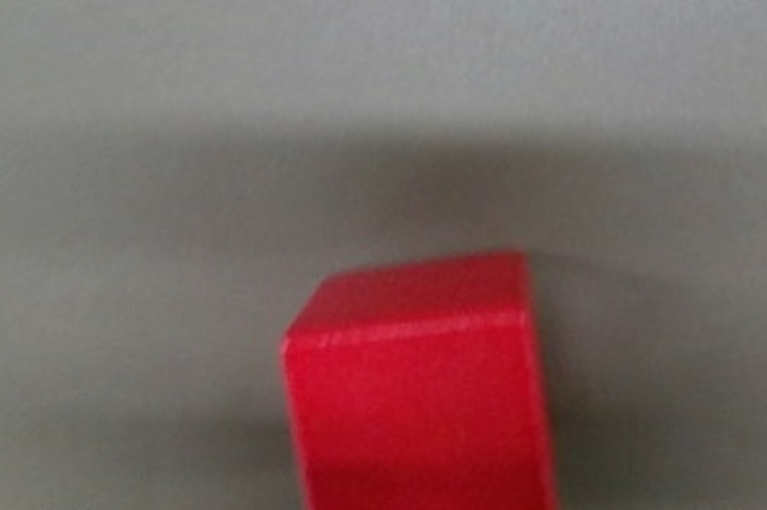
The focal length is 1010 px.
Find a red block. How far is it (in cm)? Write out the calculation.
Position in the image: (421, 407)
Opposite edges: (290, 426), (545, 393)
Size in pixels = sqrt((545 - 290)^2 + (426 - 393)^2) = 257 px
Physical size ≈ 4.8 cm
Depth = focal length * physical size / size in pixels = 1010 * 4.8 / 257 = 18.9 cm
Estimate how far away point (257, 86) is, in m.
0.230
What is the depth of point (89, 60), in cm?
23.2
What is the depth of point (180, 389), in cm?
24.0
